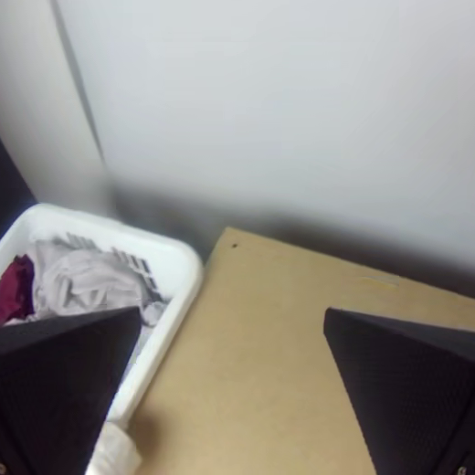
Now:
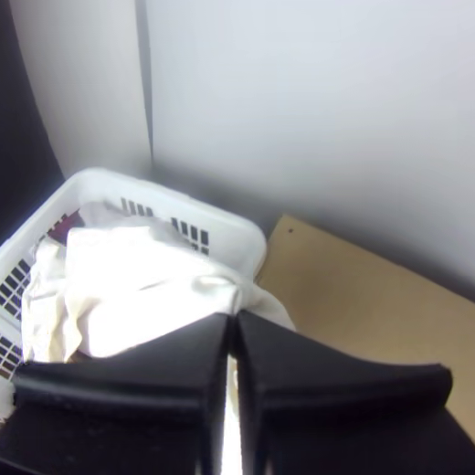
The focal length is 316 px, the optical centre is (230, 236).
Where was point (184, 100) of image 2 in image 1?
[119, 117]
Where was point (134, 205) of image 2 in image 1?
[78, 239]
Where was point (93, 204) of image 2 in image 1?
[40, 242]
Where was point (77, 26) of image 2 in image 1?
[13, 61]
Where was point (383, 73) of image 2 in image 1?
[312, 34]
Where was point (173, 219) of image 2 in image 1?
[113, 249]
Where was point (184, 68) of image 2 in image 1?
[110, 83]
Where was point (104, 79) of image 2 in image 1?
[48, 110]
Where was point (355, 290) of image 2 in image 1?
[318, 308]
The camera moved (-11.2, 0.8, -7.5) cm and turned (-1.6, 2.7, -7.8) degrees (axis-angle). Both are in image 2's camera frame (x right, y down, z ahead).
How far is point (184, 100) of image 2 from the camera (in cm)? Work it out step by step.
In image 1: (119, 117)
Lens distortion: too large to triangulate
Depth by eye ≈ 62.1 cm
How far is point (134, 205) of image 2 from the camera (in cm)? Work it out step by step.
In image 1: (78, 239)
Lens distortion: too large to triangulate
Depth by eye ≈ 58.9 cm
